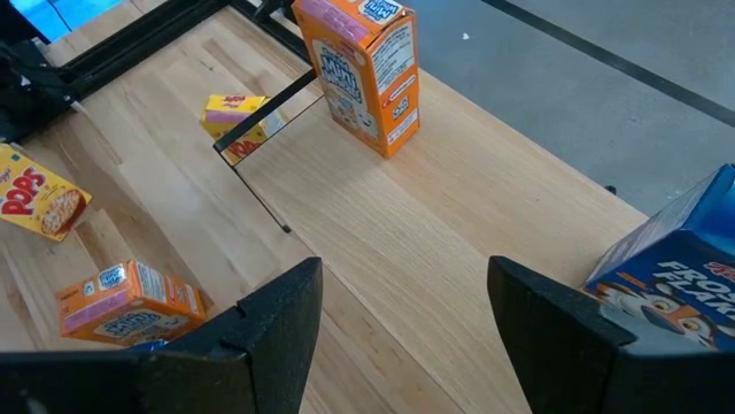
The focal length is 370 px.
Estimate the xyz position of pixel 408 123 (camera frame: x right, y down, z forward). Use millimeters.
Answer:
(28, -69, 306)

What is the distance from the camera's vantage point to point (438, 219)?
11.63 inches

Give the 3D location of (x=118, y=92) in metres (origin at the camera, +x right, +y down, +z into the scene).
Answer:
(-0.426, -0.191, 0.614)

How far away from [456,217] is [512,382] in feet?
0.40

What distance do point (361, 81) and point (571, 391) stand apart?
21.9 centimetres

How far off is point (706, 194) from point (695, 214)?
0.01m

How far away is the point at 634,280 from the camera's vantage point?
196 millimetres

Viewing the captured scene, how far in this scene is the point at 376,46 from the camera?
22.1 centimetres

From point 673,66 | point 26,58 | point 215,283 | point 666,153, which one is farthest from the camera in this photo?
point 673,66

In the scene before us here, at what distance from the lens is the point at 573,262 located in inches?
10.58

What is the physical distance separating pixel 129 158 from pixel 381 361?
1.535ft

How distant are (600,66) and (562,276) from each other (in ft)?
5.72

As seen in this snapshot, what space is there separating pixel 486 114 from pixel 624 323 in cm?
29.3

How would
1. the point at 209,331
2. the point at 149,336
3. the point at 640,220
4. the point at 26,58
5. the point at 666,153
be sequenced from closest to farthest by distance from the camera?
the point at 209,331 → the point at 640,220 → the point at 149,336 → the point at 26,58 → the point at 666,153

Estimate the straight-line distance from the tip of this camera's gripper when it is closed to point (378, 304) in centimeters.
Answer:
17.1

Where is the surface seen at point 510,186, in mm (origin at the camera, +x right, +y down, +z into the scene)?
(109, -17, 300)

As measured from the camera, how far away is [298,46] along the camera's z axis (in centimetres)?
60.5

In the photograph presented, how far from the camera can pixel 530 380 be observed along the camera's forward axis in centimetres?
8.3

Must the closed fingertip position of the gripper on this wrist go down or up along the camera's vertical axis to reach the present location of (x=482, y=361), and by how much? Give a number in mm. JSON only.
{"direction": "down", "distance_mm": 84}

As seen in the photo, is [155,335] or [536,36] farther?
[536,36]

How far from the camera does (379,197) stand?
0.31m

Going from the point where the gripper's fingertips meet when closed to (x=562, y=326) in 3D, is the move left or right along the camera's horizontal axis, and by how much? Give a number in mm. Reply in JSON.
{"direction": "right", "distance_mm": 25}

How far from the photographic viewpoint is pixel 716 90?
4.935 ft

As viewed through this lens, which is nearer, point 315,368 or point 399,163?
point 399,163

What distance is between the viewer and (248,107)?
1.299 feet

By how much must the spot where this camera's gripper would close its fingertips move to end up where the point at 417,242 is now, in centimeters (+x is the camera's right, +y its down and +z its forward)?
(2.3, 0.8, 18.0)

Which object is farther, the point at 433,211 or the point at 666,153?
the point at 666,153
